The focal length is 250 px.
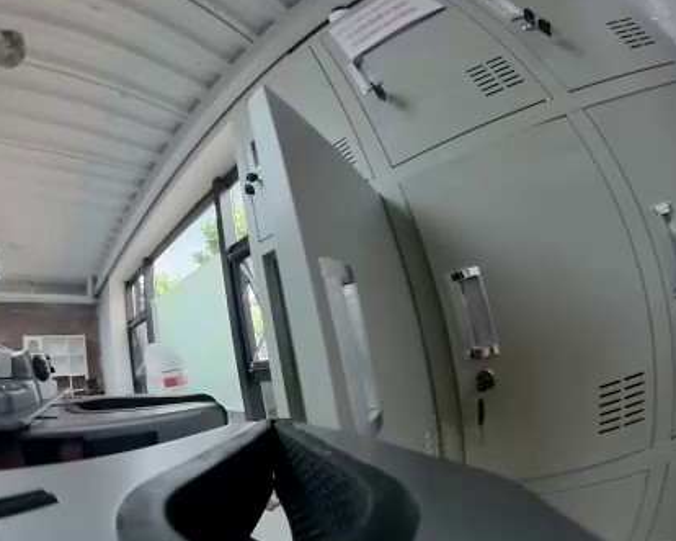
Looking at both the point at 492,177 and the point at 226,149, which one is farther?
the point at 226,149

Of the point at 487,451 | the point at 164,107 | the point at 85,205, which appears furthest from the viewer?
the point at 85,205

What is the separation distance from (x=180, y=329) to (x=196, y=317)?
0.332 metres

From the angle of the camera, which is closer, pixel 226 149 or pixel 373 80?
pixel 373 80

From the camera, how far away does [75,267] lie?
2.319m

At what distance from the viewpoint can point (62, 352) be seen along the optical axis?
82.48 inches

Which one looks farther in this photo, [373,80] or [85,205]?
[85,205]

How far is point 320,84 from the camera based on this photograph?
1.514ft

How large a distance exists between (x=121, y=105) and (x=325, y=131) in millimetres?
1757

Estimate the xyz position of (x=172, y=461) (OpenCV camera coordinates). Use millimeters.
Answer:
(-49, 60, 52)

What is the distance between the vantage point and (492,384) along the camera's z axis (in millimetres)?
267

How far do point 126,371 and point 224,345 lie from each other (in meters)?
2.282

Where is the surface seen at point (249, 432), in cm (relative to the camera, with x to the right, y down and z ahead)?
(-3.4, 6.6, 8.4)

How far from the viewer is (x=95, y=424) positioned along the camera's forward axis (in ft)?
0.202

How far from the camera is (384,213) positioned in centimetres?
35.4

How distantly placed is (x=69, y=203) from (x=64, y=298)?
6.877ft

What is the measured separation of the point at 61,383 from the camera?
192.1 cm

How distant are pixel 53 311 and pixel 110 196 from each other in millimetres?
2542

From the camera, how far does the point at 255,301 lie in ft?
5.227

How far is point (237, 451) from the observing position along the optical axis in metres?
0.068

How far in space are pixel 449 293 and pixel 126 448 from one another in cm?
34.3

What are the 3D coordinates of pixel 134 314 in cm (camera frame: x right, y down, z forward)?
(-277.6, 57.0, 262.8)

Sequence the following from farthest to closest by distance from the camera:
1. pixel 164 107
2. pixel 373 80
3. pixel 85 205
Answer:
pixel 85 205 → pixel 164 107 → pixel 373 80
